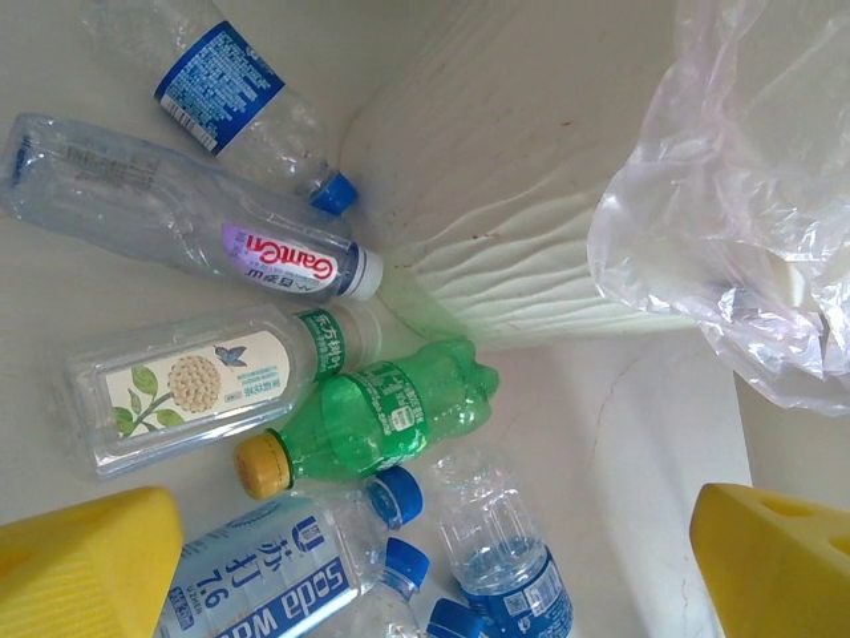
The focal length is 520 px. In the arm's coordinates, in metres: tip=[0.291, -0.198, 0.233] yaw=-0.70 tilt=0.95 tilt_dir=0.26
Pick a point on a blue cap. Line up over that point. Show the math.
Blue cap: at (453, 621)
Where the gripper would land: (163, 485)
Error right in the image ≈ 0.158 m
Error up in the image ≈ -0.079 m
Image right, in the arm's axes = (cos(yaw), sin(yaw)) = (cos(-0.70), sin(-0.70)) = (0.765, -0.644)
Image up, in the arm's axes = (-sin(yaw), cos(yaw)) = (0.644, 0.765)
Move = error right × image right + error up × image up = 0.158 × (0.765, -0.644) + (-0.079) × (0.644, 0.765) = (0.070, -0.162) m
Target = tip + move = (0.291, -0.198) + (0.070, -0.162) = (0.361, -0.360) m
Length of the move = √(0.070² + (-0.162)²) = 0.176 m
Lined up to begin with (within 0.02 m)? 0.176 ≥ 0.02, so no
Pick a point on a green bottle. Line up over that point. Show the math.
Green bottle: at (367, 419)
Where the gripper would land: (163, 485)
Error right in the image ≈ 0.082 m
Error up in the image ≈ 0.032 m
Image right, in the arm's axes = (cos(yaw), sin(yaw)) = (cos(-0.70), sin(-0.70)) = (0.765, -0.644)
Image up, in the arm's axes = (-sin(yaw), cos(yaw)) = (0.644, 0.765)
Move = error right × image right + error up × image up = 0.082 × (0.765, -0.644) + 0.032 × (0.644, 0.765) = (0.083, -0.028) m
Target = tip + move = (0.291, -0.198) + (0.083, -0.028) = (0.374, -0.226) m
Length of the move = √(0.083² + (-0.028)²) = 0.088 m
Lined up to begin with (within 0.02 m)? 0.088 ≥ 0.02, so no
